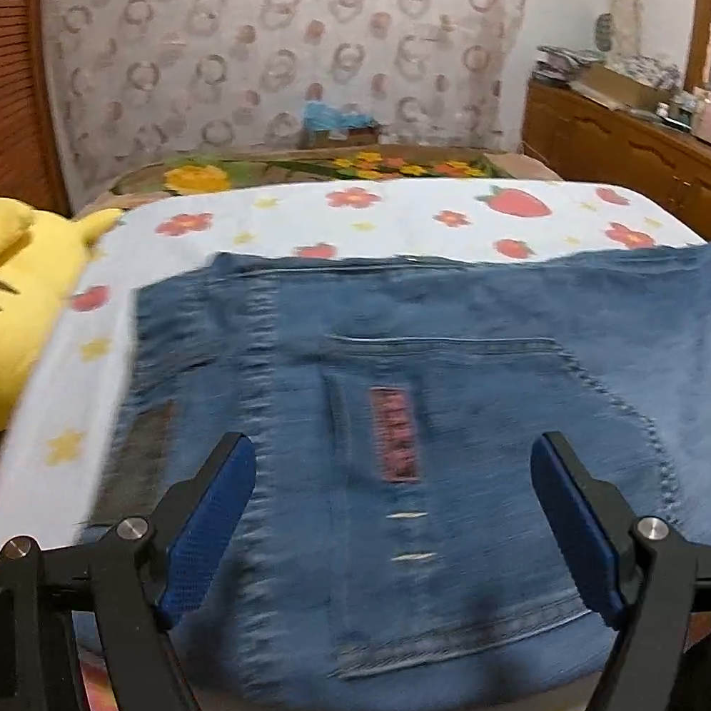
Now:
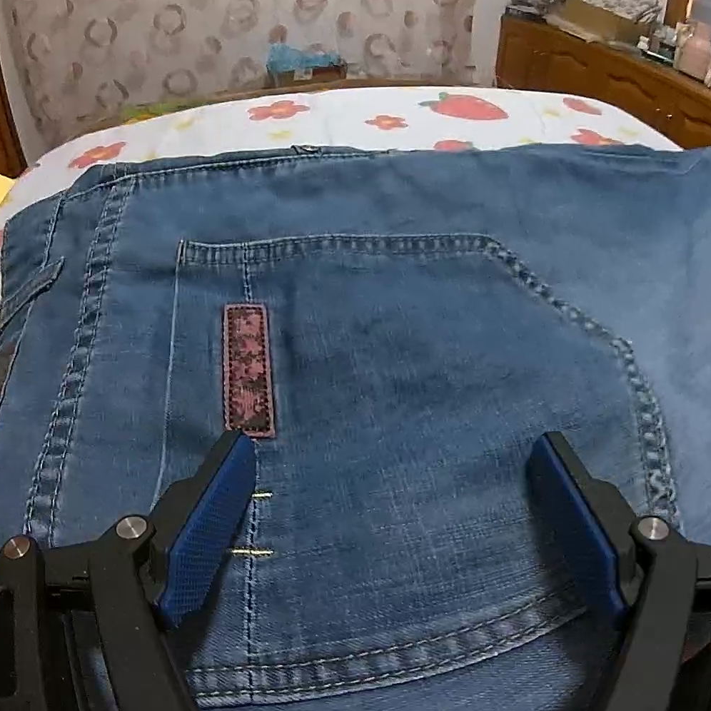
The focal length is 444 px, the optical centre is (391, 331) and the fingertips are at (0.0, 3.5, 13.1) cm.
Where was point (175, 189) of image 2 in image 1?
[310, 287]
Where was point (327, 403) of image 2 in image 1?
[456, 459]
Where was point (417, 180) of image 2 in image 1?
[499, 292]
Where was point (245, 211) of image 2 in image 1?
[369, 310]
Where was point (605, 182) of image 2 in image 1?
[637, 286]
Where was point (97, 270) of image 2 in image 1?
[259, 354]
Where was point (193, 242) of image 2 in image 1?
[335, 335]
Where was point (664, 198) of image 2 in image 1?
[682, 295]
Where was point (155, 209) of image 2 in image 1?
[297, 304]
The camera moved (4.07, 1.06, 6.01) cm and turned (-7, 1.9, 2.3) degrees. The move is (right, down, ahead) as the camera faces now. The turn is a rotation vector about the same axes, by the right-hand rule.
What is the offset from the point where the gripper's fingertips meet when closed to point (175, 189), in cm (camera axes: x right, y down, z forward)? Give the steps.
Match in image 1: (310, 287)
Lens distortion: too large to triangulate
Estimated depth ≈ 17.0 cm
Right of the camera ≈ -9.4 cm
Down from the camera ≈ -6.2 cm
From the fingertips = (right, down, depth) - fingertips = (-9.4, -6.2, 17.0) - (0.0, 3.5, 13.1) = (-9.4, -9.7, 3.9) cm
Between the fingers? no
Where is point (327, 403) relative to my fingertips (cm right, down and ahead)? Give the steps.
Match in image 1: (456, 459)
Lens distortion: small
Without the rotation = (456, 459) rotated by (7, -1.9, -2.3) degrees = (443, 399)
Parallax in x = 443 - 327 = 116 px
Pixels from centre = 443 - 391 = 52 px
Depth = (focal length · move right - pixels from centre · move ahead) / parallax = (444 · 4.07 - 52 · 6.01) / 116 = (1807.08 - 312.52) / 116 = 1494.56 / 116 = 12.9 cm
Right of the camera = (x - centre x) · depth / focal length = (327 - 391) · 12.9 / 444 = -1.9 cm
Down from the camera = (y - centre y) · depth / focal length = (403 - 331) · 12.9 / 444 = 2.1 cm
From the fingertips = (right, down, depth) - fingertips = (-1.9, 2.1, 12.9) - (0.0, 3.5, 13.1) = (-1.9, -1.4, -0.2) cm
Between the fingers? maybe
